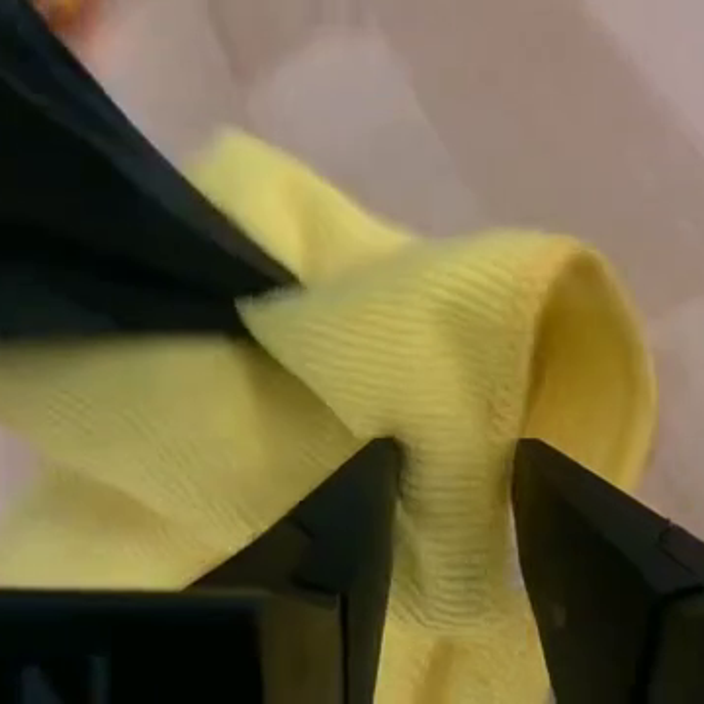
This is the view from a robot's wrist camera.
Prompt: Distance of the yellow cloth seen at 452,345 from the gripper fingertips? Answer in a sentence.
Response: The gap from the gripper tips to the yellow cloth seen at 452,345 is around 0.8 inches.

